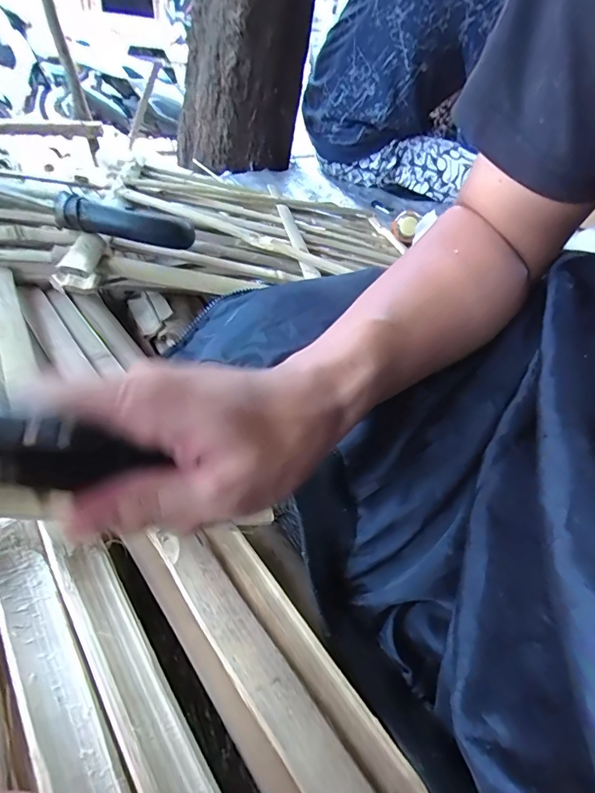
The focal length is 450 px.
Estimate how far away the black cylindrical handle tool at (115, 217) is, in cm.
48.8
